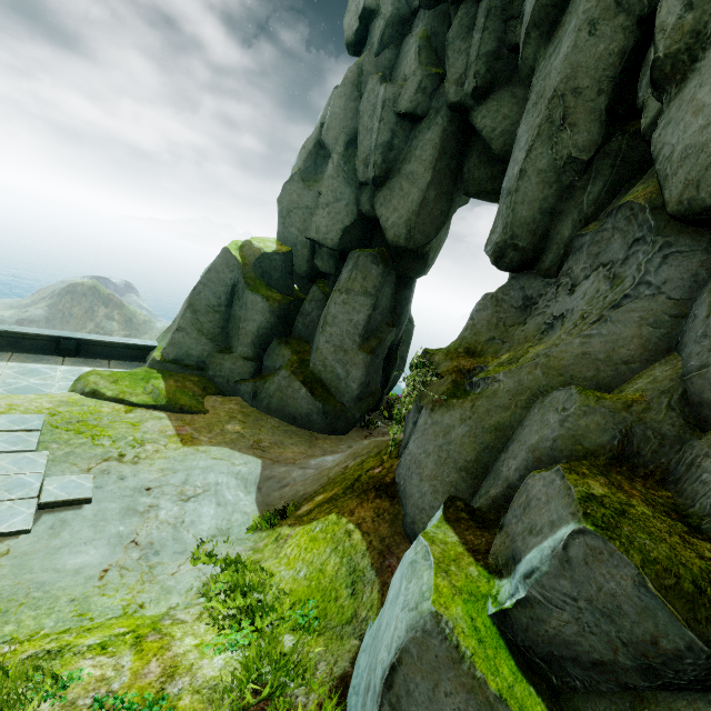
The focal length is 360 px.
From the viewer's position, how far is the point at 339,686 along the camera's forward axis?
380cm

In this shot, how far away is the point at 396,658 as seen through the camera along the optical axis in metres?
2.73

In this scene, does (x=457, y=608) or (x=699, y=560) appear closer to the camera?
(x=699, y=560)

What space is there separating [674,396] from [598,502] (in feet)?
5.34

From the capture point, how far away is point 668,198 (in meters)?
4.50

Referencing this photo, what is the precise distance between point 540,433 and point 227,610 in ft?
16.3

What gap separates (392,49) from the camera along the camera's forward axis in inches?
493

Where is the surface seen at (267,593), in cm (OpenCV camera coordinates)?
(-122, 330, 493)

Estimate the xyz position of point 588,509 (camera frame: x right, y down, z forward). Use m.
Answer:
(1.67, 1.10, 2.55)

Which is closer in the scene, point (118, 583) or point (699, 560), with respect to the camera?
point (699, 560)

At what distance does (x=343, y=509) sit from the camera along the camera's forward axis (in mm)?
5977

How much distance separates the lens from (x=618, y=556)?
7.30 ft

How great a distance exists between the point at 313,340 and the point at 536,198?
375 inches

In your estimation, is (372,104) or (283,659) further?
(372,104)

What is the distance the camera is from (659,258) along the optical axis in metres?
4.65

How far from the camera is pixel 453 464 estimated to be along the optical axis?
5238 millimetres

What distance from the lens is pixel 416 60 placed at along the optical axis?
35.8 feet

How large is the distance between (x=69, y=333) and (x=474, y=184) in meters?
16.2

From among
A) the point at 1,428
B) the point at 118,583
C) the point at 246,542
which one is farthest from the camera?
the point at 1,428

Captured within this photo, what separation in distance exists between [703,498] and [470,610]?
2005 mm

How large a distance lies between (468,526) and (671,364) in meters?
2.79

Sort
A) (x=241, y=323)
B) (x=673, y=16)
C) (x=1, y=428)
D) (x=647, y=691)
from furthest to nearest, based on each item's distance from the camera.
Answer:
(x=241, y=323), (x=1, y=428), (x=673, y=16), (x=647, y=691)

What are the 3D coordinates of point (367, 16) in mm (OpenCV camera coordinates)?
(414, -12053, 12625)
